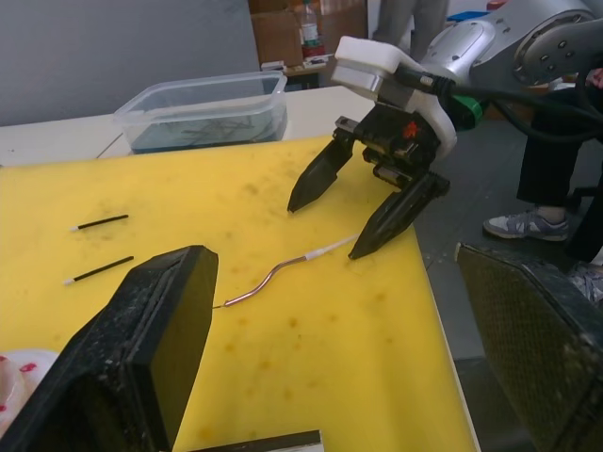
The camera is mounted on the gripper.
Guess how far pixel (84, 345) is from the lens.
Approximately 2.4 in
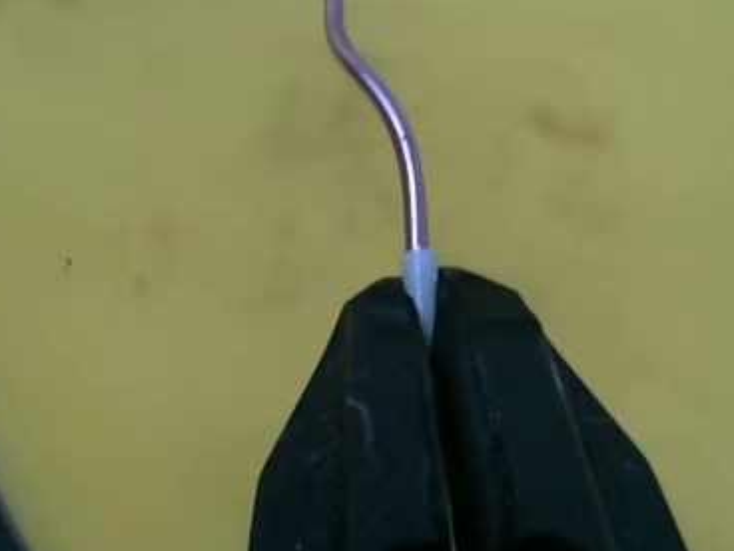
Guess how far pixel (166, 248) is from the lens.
Approximately 6.1 in
